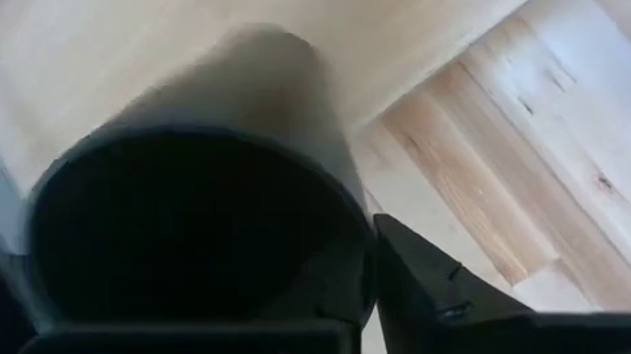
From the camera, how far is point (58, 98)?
25.5cm

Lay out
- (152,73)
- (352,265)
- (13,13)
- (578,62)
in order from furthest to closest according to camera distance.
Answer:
1. (578,62)
2. (13,13)
3. (152,73)
4. (352,265)

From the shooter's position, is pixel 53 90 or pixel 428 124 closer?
pixel 53 90

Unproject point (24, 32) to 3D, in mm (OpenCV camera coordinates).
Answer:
(-177, -88, 256)

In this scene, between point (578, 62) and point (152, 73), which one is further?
point (578, 62)

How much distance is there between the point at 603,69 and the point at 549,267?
6.01 inches

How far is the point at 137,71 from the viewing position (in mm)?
239

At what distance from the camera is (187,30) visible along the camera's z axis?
228mm

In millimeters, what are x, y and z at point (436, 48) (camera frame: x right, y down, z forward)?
(56, -60, 193)

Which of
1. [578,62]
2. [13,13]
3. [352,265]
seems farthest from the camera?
[578,62]

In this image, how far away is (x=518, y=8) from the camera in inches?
7.23

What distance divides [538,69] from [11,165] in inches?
14.48

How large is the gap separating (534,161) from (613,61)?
8.9cm

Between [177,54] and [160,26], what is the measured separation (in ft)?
0.06

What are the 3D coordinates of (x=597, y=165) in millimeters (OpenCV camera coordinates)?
(207, -9, 308)

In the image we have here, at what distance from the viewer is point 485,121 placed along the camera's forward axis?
1.070ft

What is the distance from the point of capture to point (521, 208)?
1.072ft

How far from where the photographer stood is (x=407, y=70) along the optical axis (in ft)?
0.65

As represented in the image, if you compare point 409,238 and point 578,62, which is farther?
point 578,62

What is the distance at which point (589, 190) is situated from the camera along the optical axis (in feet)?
1.02

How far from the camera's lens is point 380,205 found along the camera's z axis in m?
0.36

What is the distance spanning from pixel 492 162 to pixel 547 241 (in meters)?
0.07
